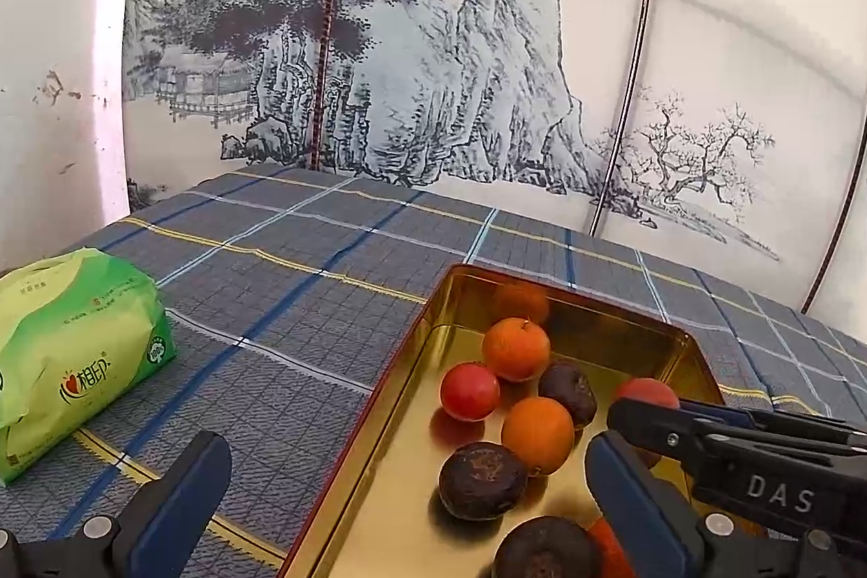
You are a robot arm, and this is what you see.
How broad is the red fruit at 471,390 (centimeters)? 3.1 cm.
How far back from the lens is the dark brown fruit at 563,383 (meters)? 0.213 m.
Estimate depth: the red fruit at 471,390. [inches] 8.1 in.
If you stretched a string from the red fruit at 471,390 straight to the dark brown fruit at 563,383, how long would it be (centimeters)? 5.1 cm.
